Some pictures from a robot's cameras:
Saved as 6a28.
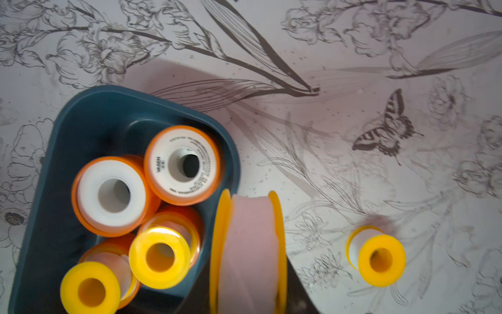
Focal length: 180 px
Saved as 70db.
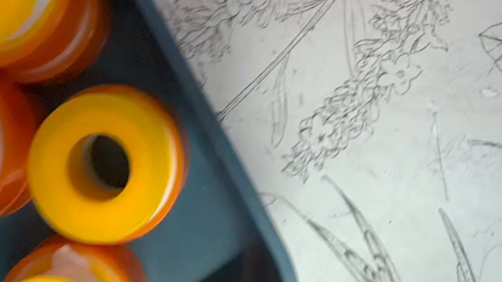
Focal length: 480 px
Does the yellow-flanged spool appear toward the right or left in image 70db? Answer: left
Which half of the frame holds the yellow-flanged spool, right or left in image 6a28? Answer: right
